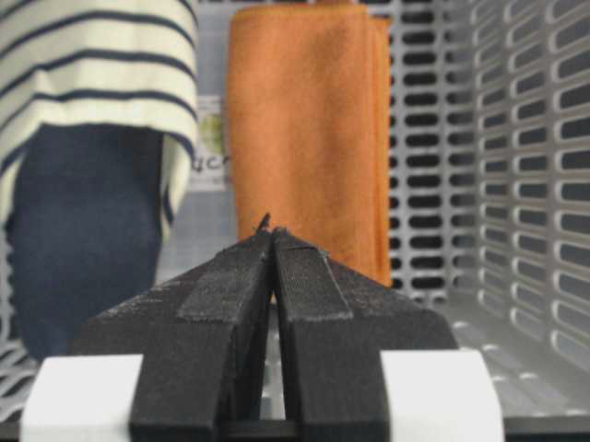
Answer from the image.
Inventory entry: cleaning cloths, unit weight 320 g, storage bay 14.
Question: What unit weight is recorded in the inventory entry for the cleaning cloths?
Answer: 320 g

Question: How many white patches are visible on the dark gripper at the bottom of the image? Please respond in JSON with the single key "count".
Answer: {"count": 2}

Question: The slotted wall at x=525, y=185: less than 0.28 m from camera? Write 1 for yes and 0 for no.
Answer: 0

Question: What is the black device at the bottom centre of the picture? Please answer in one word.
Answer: Gripper

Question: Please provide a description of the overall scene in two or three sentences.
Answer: The photograph looks down into a light grey basket with slotted sides that holds several pieces of fabric. A folded orange cloth lies near the centre, while a striped cream and navy fabric and a dark navy item are on the left. A black gripper with white patches extends into view from the bottom edge.

